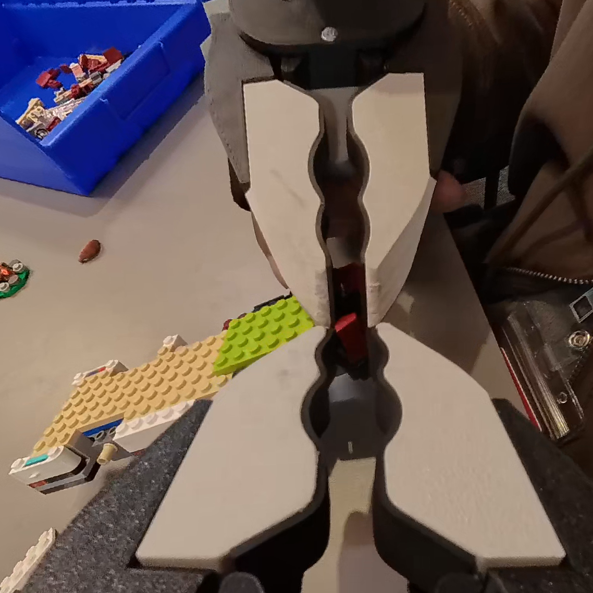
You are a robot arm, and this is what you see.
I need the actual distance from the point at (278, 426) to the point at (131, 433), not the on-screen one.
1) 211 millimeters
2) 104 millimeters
2
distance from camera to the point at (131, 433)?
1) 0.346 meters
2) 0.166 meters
2
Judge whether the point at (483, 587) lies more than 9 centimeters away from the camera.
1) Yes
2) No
2
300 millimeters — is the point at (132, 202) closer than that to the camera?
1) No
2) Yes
1
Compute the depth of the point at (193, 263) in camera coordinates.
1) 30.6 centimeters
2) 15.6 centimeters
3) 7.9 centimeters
1
